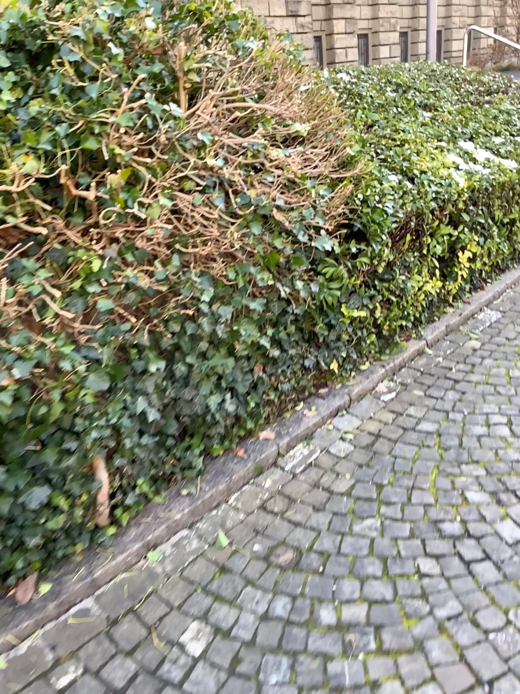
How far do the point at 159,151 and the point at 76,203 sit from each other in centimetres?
41

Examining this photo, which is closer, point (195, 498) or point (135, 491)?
point (135, 491)

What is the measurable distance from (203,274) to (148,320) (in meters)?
0.28

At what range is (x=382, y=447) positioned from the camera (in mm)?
2629

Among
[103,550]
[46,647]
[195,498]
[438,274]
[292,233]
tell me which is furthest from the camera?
[438,274]

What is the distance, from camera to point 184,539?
2.17 m

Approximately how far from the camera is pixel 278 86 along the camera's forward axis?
271 centimetres

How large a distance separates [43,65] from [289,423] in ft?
6.02

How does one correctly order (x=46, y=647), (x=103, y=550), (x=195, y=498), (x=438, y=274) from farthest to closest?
1. (x=438, y=274)
2. (x=195, y=498)
3. (x=103, y=550)
4. (x=46, y=647)

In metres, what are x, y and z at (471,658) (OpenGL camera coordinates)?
(0.61, -0.91, -1.64)

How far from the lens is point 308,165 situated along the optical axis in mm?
2705

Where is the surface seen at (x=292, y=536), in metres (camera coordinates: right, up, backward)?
(0.13, -0.74, -2.16)

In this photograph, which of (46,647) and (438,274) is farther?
(438,274)

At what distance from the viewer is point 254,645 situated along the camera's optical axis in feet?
5.77

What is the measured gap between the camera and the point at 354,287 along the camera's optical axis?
10.0 ft

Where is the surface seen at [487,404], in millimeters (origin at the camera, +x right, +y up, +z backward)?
(1150, -324, -2885)

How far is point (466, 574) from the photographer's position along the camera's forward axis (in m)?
1.91

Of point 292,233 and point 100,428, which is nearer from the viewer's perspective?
point 100,428

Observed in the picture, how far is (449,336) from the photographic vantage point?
11.8ft

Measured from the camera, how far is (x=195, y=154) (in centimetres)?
222

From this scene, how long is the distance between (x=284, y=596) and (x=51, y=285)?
1.29 metres

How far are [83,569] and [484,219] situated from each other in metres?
3.40

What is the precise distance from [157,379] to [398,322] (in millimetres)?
1770
